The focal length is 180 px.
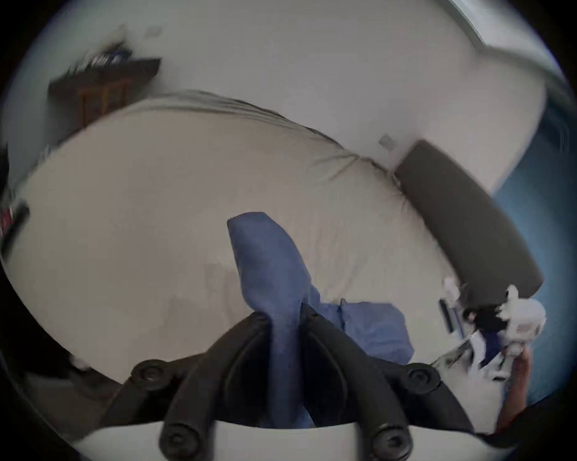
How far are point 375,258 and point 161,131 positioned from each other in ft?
2.851

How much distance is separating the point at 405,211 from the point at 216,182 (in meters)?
1.030

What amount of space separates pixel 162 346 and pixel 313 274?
0.312m

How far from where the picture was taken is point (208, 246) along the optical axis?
31.3cm

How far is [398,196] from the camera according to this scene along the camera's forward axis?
1083 millimetres

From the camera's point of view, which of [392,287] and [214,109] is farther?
[214,109]

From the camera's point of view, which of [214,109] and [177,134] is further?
[214,109]

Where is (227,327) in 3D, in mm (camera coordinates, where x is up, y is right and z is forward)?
(-149, -93, 235)

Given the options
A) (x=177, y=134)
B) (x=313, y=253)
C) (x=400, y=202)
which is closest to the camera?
(x=313, y=253)

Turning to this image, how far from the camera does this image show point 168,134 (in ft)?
1.589

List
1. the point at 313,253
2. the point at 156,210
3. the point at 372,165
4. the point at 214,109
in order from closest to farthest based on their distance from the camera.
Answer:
1. the point at 156,210
2. the point at 313,253
3. the point at 214,109
4. the point at 372,165

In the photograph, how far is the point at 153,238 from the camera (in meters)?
0.268

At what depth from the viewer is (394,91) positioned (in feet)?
3.045

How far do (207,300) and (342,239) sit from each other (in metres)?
0.378

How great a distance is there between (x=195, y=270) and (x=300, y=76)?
1336 mm

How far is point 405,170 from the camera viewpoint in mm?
1326

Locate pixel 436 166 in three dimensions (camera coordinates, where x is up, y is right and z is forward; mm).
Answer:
(492, 1146, 1000)

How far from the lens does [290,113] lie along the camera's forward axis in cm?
114.2

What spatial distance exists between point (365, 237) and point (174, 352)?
572 millimetres

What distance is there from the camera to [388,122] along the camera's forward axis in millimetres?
1134

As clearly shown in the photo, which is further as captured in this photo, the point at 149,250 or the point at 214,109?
the point at 214,109

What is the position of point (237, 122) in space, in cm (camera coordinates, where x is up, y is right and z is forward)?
(53.8, -25.4, 76.0)

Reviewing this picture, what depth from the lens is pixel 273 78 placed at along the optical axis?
94.0 cm
